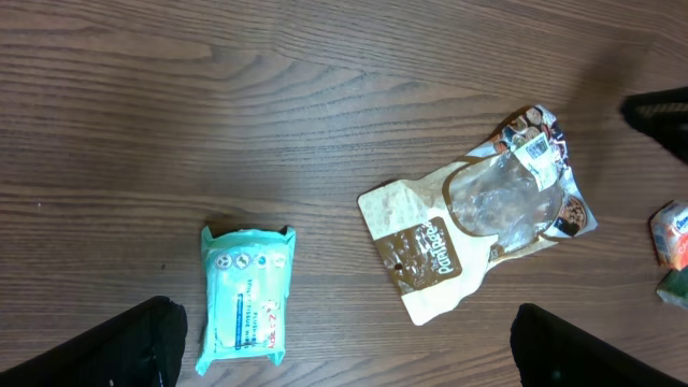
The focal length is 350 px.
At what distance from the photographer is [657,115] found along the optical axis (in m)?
0.297

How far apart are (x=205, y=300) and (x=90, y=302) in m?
0.088

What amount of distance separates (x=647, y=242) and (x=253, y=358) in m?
0.512

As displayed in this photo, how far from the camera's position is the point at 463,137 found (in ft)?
1.167

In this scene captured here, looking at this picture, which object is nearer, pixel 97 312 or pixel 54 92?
pixel 54 92

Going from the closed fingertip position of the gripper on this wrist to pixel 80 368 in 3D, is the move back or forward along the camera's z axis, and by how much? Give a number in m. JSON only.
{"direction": "back", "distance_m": 0.033}

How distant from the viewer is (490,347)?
408mm

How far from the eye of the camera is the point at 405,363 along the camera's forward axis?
1.239ft

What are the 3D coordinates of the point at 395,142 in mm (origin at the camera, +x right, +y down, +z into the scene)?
(47, -50, 336)

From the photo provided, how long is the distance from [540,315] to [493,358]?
389 mm

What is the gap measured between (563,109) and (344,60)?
257 millimetres

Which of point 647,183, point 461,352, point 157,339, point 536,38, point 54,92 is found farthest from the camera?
point 647,183

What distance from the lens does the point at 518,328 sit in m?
0.093

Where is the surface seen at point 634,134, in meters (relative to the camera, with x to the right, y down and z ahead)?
(0.353, -0.073, 0.422)

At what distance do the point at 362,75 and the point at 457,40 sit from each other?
0.343 feet

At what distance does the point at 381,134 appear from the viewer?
1.085 feet

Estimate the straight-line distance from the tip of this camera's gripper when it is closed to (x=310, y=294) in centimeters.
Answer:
24.9

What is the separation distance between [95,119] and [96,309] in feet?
0.503

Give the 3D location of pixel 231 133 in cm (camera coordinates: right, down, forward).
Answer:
(-9.6, -5.1, 29.3)

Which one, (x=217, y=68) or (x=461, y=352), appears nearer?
(x=217, y=68)

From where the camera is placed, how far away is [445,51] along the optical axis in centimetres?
33.6

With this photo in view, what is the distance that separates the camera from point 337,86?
12.29 inches

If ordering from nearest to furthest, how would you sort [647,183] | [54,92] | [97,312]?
[54,92] < [97,312] < [647,183]

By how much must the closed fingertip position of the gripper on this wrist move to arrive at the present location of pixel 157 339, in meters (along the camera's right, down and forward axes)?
(-0.046, 0.003, -0.009)

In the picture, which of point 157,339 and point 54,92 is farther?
point 54,92

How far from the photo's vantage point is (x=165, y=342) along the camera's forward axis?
0.296ft

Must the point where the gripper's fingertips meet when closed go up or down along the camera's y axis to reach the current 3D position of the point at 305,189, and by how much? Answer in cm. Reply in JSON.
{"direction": "up", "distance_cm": 3.8}
